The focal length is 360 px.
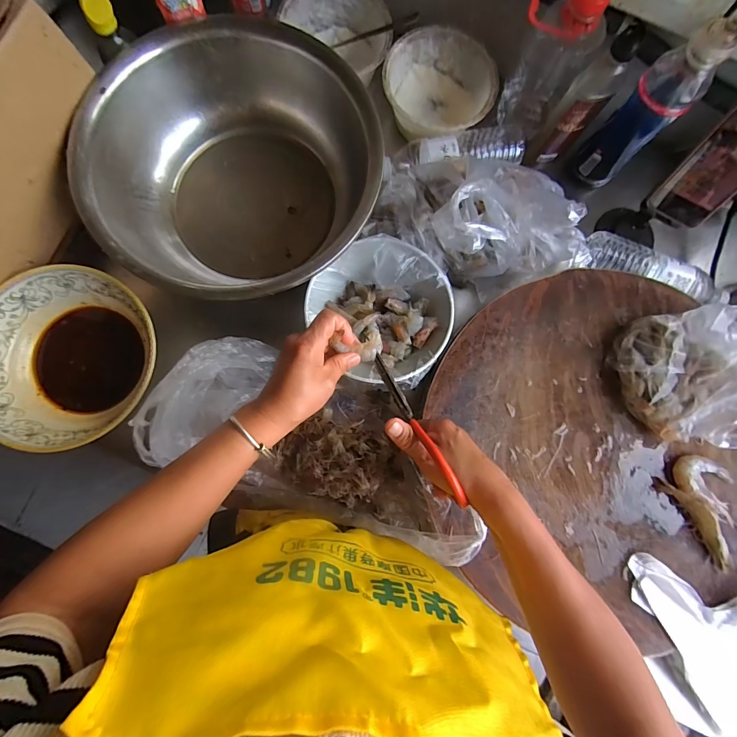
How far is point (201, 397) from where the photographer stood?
460 millimetres

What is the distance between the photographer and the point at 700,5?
37.2cm

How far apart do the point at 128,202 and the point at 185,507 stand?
0.439 metres

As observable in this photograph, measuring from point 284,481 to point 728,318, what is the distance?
1.820 feet

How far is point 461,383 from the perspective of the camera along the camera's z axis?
45.1 centimetres

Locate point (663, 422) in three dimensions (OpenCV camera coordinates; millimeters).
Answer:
(362, 65, 443)

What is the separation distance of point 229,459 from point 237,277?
319 millimetres

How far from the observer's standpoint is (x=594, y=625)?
0.924 feet

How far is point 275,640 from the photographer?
0.633ft

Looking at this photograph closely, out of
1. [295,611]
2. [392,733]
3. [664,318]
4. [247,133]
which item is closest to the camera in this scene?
[392,733]

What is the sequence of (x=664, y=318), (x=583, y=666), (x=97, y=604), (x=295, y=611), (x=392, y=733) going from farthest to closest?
(x=664, y=318) > (x=583, y=666) > (x=97, y=604) > (x=295, y=611) > (x=392, y=733)

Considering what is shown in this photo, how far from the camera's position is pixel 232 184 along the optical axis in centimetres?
55.4

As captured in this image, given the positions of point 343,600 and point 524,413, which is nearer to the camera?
point 343,600

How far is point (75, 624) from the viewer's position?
238 mm

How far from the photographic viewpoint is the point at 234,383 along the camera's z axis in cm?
48.6

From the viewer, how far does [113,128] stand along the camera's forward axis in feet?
1.490

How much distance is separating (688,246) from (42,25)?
89.4cm

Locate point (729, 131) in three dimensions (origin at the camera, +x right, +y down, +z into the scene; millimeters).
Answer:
(414, -272, 410)

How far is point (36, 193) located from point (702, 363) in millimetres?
835

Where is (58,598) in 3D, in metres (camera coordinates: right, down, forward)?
(-0.205, 0.152, 0.238)

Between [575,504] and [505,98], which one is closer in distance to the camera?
[575,504]

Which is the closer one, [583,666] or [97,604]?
[97,604]
